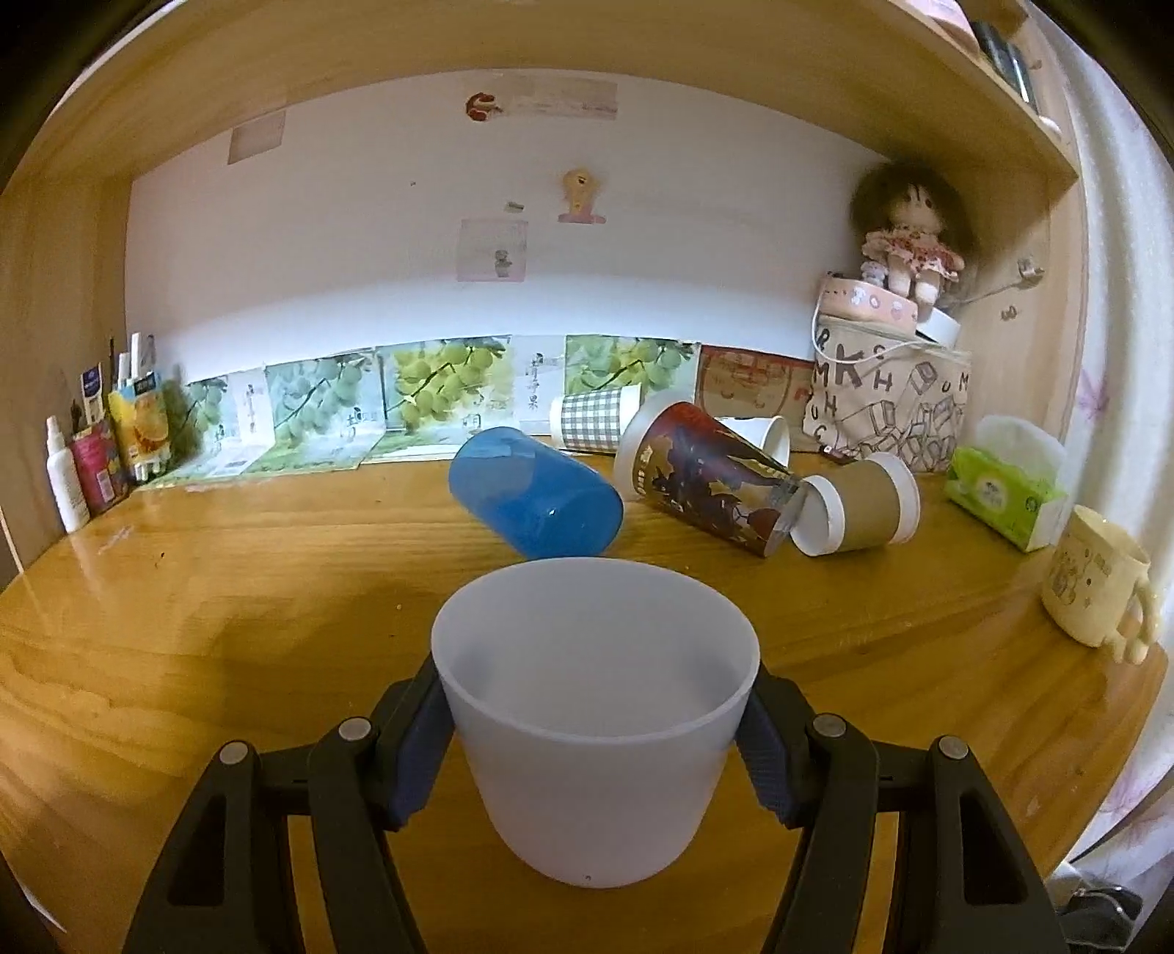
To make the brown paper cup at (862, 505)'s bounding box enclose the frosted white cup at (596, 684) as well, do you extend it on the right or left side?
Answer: Left
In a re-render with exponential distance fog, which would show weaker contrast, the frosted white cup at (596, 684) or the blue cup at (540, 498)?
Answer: The blue cup
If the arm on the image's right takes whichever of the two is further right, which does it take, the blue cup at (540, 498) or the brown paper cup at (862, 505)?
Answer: The brown paper cup
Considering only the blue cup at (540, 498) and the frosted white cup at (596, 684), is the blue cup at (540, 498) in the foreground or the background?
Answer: The background
